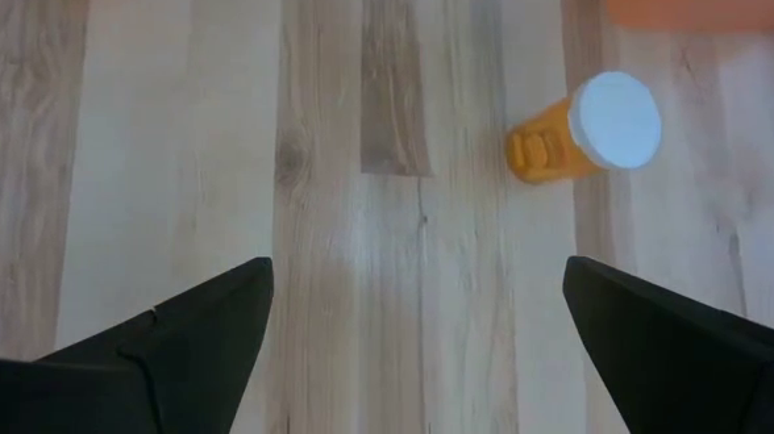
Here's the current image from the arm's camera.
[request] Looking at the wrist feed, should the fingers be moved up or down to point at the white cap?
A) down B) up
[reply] B)
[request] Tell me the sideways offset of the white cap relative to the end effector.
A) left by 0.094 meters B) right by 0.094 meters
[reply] B)
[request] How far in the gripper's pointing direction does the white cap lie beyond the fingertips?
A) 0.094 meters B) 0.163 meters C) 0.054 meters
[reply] A)
